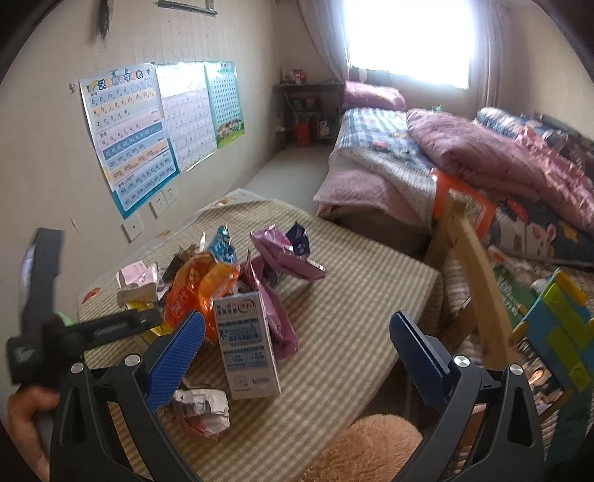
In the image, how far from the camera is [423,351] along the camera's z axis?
2.87 inches

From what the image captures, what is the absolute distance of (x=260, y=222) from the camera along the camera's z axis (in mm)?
469

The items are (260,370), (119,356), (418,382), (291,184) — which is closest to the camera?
(418,382)

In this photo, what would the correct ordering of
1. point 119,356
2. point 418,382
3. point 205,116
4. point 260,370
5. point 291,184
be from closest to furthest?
point 418,382
point 260,370
point 119,356
point 205,116
point 291,184

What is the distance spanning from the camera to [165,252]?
0.424 metres

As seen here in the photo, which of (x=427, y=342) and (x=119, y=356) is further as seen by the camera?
(x=119, y=356)

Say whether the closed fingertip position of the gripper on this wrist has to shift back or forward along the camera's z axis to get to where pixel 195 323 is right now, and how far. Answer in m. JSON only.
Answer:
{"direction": "back", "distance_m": 0.031}

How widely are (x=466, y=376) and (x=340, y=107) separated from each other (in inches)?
95.21

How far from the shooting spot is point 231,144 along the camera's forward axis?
4.477 ft

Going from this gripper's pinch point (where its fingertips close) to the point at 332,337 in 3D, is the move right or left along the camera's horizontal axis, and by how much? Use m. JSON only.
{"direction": "right", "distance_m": 0.043}

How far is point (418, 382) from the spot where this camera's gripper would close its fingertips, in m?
0.077

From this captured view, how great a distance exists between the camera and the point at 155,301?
24.6 cm

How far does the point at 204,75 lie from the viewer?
3.000 feet

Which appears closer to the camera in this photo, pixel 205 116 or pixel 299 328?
pixel 299 328

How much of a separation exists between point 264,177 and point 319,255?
1521 mm

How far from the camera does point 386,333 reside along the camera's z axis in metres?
0.265

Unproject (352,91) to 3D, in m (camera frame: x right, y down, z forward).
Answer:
(0.501, -1.465, 1.678)

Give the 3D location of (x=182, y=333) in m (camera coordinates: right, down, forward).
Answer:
(-0.050, 0.036, 0.085)

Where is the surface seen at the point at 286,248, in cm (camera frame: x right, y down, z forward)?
(-1.4, -0.2, 30.2)

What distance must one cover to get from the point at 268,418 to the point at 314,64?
2.823 metres

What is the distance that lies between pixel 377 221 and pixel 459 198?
18.4 cm

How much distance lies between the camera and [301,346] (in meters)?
0.265

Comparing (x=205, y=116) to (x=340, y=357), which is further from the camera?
(x=205, y=116)

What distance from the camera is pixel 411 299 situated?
29.8cm

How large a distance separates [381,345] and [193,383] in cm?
24.0

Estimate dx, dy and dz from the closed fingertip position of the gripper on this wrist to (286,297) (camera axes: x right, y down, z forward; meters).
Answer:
(-0.018, 0.031, 0.197)

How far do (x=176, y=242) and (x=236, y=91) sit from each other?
1384mm
